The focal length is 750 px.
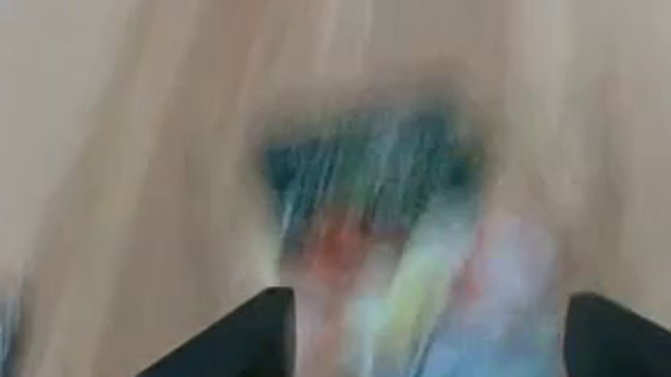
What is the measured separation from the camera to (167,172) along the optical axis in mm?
139

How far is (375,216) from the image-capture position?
0.136 m

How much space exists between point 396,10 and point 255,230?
61 mm

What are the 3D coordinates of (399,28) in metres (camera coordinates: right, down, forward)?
(0.014, -0.034, 0.161)

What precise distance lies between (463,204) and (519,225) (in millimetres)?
11

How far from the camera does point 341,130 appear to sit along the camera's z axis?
14.6cm

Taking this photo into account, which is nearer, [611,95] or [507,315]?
[507,315]

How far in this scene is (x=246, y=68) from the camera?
0.500ft

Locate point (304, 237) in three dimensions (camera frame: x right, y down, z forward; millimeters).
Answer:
(-5, 9, 134)

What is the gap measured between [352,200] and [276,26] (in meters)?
0.044

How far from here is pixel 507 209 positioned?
0.458 ft

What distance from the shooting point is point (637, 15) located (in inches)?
6.64

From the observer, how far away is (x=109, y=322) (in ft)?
0.405

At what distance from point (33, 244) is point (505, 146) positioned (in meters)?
0.088

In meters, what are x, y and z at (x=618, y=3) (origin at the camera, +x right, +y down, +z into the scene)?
(0.066, -0.043, 0.170)

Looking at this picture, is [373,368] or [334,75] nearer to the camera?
[373,368]

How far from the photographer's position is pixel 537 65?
0.159 m

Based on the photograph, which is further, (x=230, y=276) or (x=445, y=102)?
(x=445, y=102)

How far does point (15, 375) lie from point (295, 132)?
6.4cm

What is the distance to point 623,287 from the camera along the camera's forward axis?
13.3cm
